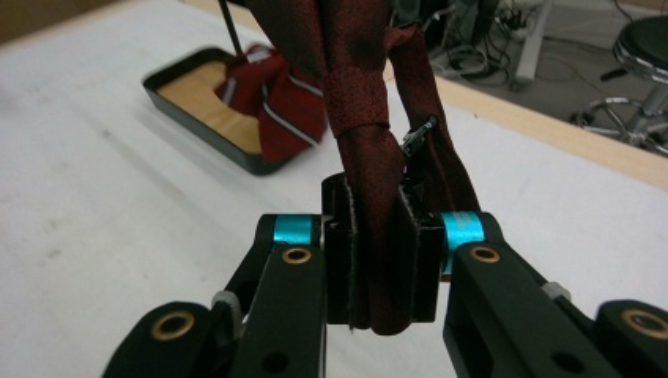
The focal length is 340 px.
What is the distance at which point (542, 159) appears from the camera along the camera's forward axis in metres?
0.298

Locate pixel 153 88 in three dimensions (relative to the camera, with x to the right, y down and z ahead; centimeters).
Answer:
(-20.0, -11.0, 37.7)

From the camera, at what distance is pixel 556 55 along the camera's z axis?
1.571 metres

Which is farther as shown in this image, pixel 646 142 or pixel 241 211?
pixel 646 142

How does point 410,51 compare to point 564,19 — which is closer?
point 410,51

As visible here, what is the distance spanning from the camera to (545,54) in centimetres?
158.3

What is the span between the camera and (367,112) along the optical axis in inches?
3.44

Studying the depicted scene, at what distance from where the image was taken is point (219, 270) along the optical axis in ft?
0.812

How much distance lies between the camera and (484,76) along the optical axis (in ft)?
4.916

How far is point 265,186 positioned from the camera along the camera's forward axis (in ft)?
0.974

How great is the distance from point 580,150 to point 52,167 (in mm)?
513

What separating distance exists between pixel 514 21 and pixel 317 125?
6.158ft

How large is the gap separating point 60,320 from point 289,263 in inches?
9.87

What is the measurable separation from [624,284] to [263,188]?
0.269m

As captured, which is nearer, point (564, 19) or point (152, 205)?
point (152, 205)

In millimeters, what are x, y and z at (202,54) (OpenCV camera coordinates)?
(-157, -160, 407)

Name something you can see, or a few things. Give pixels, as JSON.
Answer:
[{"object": "tray", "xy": [185, 101]}]

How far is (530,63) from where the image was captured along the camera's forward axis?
143.0 cm
